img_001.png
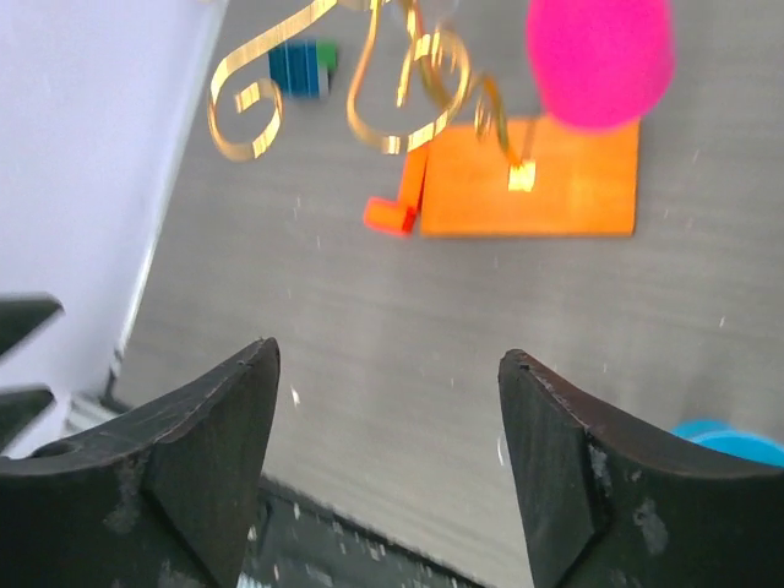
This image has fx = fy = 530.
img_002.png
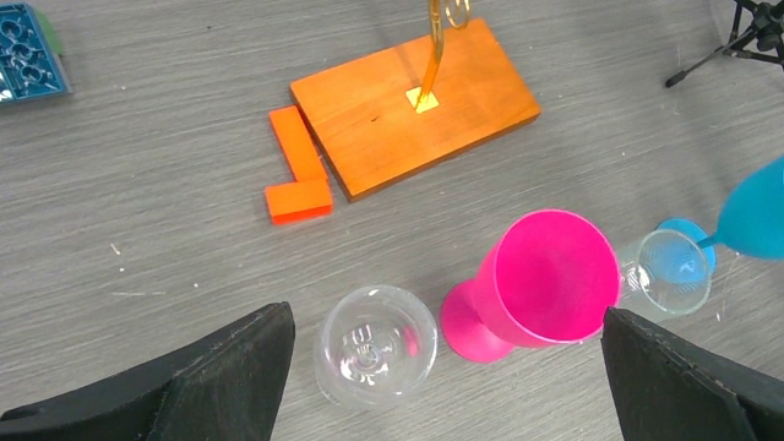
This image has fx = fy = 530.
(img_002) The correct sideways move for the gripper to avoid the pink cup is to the left.
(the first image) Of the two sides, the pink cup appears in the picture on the right.
